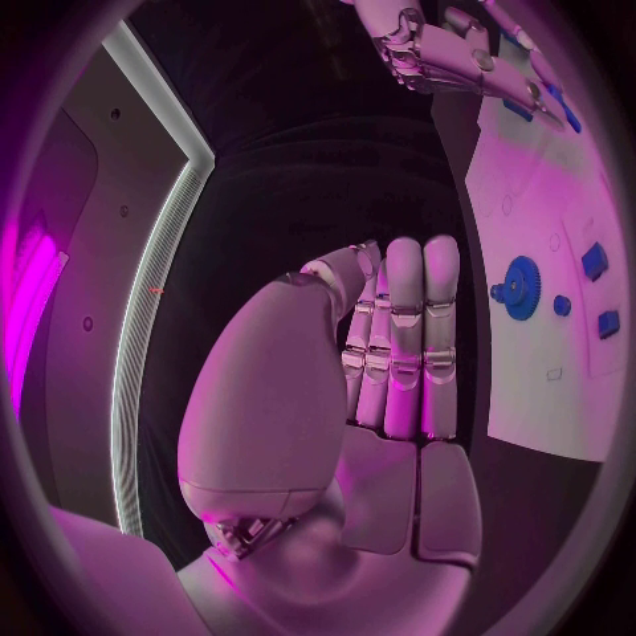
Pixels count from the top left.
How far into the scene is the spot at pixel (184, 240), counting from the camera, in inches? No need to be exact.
Approx. 44 inches.
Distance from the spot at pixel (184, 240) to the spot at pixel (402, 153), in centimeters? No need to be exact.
Approx. 153 centimeters.
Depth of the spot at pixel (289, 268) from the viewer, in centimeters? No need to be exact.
Approx. 68 centimeters.
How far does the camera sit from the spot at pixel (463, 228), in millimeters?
Approx. 495 millimeters.
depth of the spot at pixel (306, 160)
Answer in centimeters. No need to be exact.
Approx. 82 centimeters.
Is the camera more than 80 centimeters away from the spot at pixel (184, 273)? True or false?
True.
